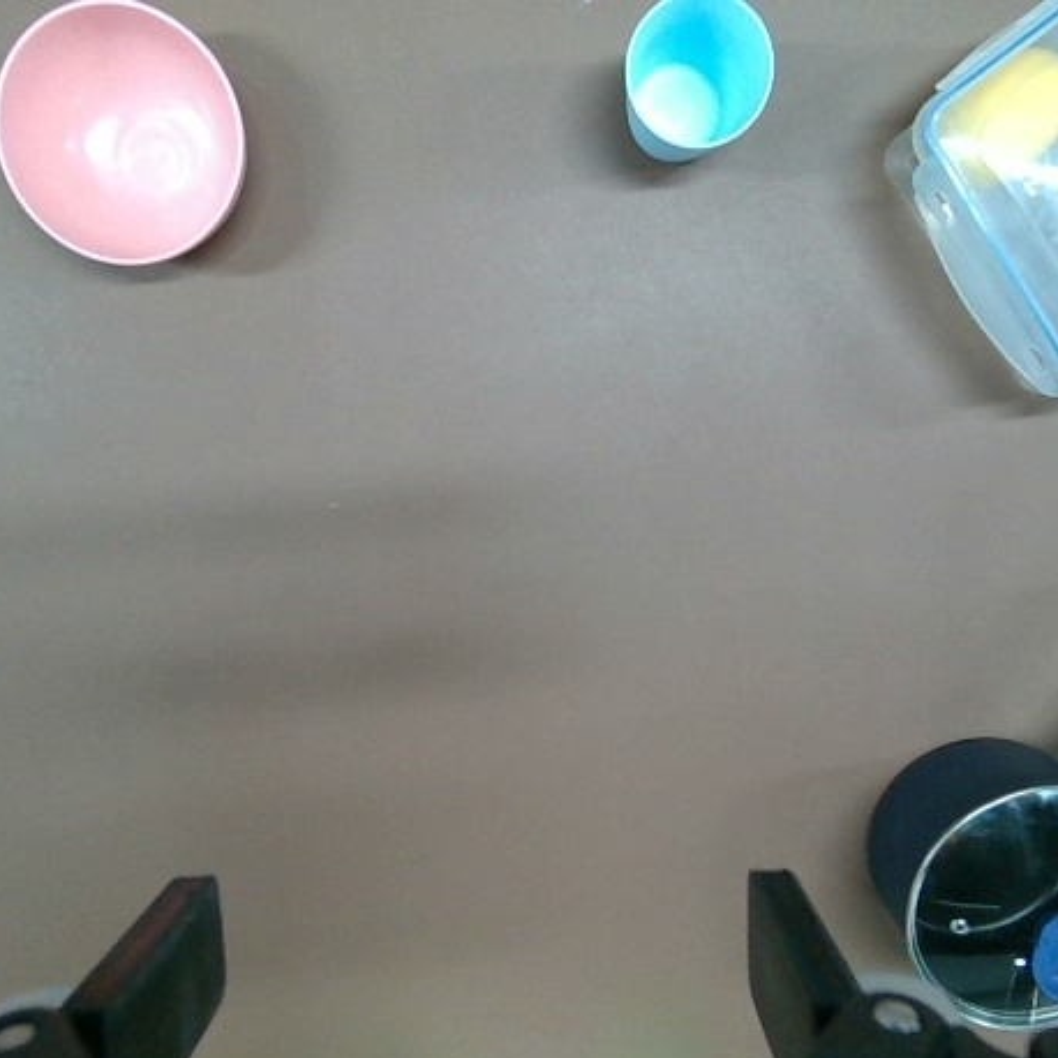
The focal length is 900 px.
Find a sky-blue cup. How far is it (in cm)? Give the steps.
Location: (698, 56)
Endpoints: (627, 80), (772, 80)
Size in the image = 772 - 627 = 145 px
Physical size ≈ 8.2 cm
Depth = focal length · physical size / size in the image = 900 · 8.2 / 145 = 50.9 cm
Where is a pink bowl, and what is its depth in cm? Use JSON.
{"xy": [118, 132], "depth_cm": 52.2}
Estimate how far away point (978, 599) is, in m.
0.60
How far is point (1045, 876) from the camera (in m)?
0.61
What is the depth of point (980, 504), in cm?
58.5
